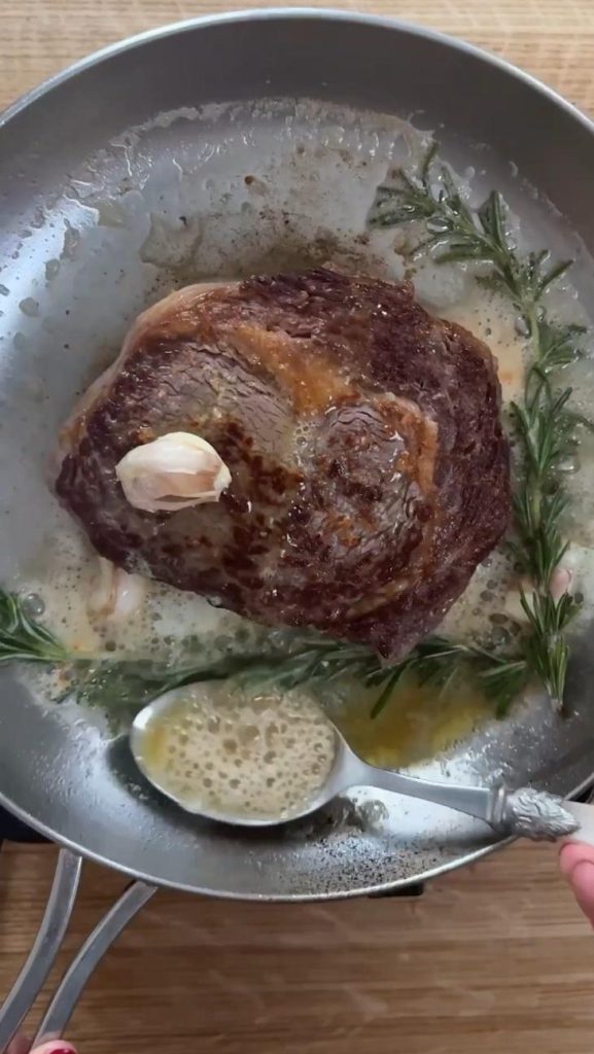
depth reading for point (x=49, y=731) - 48.3 cm
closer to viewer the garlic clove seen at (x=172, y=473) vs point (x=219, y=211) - the garlic clove seen at (x=172, y=473)
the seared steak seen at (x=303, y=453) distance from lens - 42.1 cm
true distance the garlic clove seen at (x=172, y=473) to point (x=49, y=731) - 13.0 cm
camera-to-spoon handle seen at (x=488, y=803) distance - 44.2 cm
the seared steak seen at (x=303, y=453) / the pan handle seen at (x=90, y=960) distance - 18.6 cm
